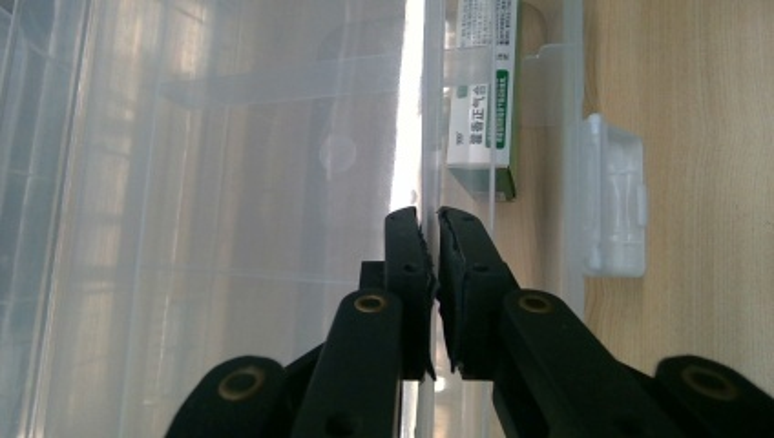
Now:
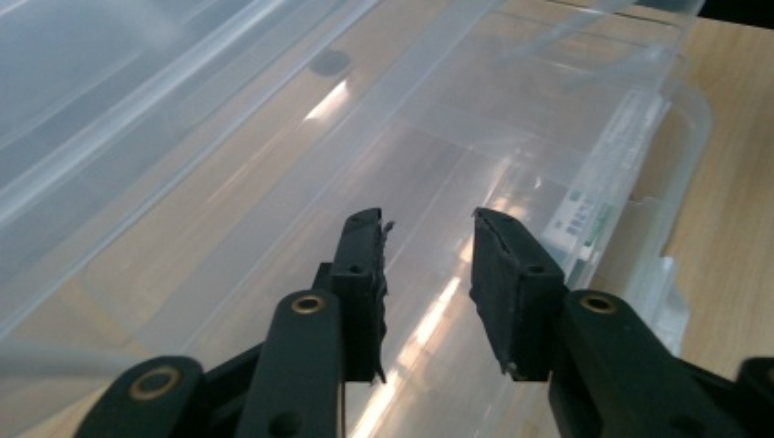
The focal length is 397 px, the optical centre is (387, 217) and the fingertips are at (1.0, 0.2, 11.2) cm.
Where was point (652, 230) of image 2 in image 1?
[565, 88]
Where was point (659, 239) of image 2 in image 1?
[576, 97]
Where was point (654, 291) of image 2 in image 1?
[592, 164]
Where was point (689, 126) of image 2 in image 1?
out of view
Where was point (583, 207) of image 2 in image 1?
[477, 100]
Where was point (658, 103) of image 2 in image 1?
out of view
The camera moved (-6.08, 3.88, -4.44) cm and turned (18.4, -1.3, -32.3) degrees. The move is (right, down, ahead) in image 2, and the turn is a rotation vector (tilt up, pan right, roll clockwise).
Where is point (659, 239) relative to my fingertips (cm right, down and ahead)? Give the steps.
In image 1: (576, 97)
Lens distortion: small
With the camera's turn undone = (576, 97) rotated by (-18.4, 1.3, 32.3) degrees = (587, 343)
Shift in y = 343 - 239 = 104 px
Pixels from centre = 343 - 217 = 126 px
Depth = (focal length · move down - pixels from centre · move ahead) / shift = (397 · 3.88 - 126 · (-4.44)) / 104 = (1540.36 - (-559.44)) / 104 = 2099.8 / 104 = 20.2 cm
Right of the camera ≈ 14.0 cm
Down from the camera ≈ 1.1 cm
Offset = (right, down, depth) - fingertips = (14.0, 1.1, 20.2) - (1.0, 0.2, 11.2) = (13.0, 0.9, 9.0) cm
Between the fingers? no
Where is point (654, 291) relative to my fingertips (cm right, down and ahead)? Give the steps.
In image 1: (592, 164)
Lens distortion: small
With the camera's turn undone = (592, 164) rotated by (-18.4, 1.3, 32.3) degrees = (575, 416)
Shift in y = 416 - 291 = 125 px
Pixels from centre = 416 - 217 = 199 px
Depth = (focal length · move down - pixels from centre · move ahead) / shift = (397 · 3.88 - 199 · (-4.44)) / 125 = (1540.36 - (-883.56)) / 125 = 2423.92 / 125 = 19.4 cm
Right of the camera ≈ 13.2 cm
Down from the camera ≈ 3.6 cm
Offset = (right, down, depth) - fingertips = (13.2, 3.6, 19.4) - (1.0, 0.2, 11.2) = (12.2, 3.4, 8.2) cm
Between the fingers? no
